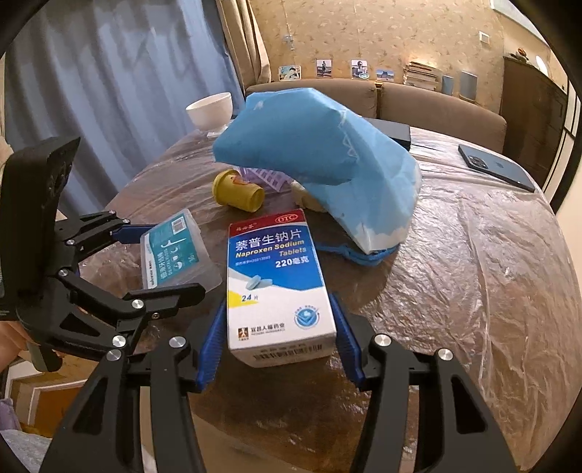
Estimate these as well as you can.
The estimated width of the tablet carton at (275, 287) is 5 centimeters.
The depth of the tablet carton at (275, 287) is 10 centimeters.
